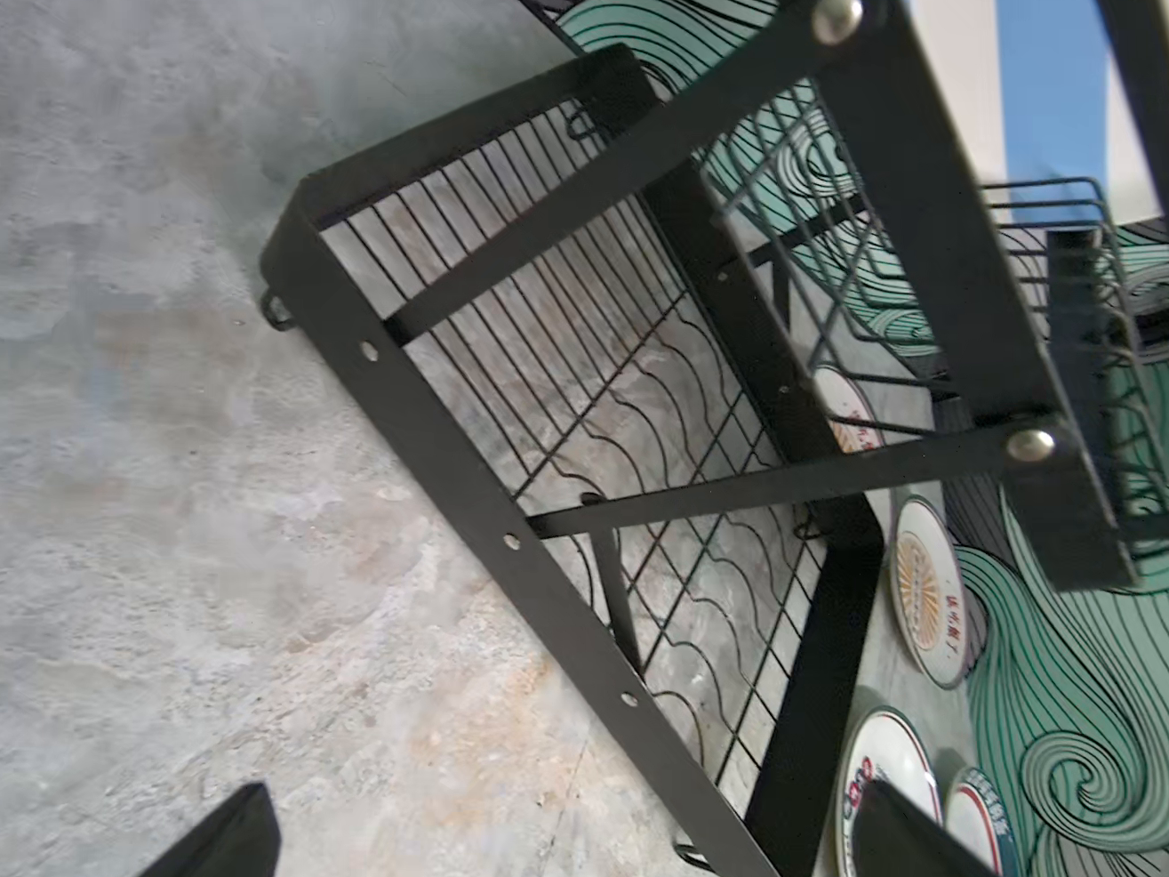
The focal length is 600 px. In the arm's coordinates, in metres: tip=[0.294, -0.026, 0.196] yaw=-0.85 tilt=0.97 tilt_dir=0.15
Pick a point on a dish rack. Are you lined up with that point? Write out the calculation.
Dish rack: pixel (668, 551)
Spot straight below the gripper: (256, 727)
Error right in the image ≈ 0.244 m
Error up in the image ≈ 0.089 m
Image right, in the arm's axes = (cos(yaw), sin(yaw)) = (cos(-0.85), sin(-0.85)) = (0.660, -0.751)
Image up, in the arm's axes = (-sin(yaw), cos(yaw)) = (0.751, 0.660)
Move = error right * image right + error up * image up = 0.244 * (0.660, -0.751) + 0.089 * (0.751, 0.660) = (0.228, -0.125) m
New position = tip + move = (0.294, -0.026) + (0.228, -0.125) = (0.522, -0.151) m
Length of the move = sqrt(0.228^2 + (-0.125)^2) = 0.260 m
Lined up (within 0.02 m)? 0.260 >= 0.02, so no
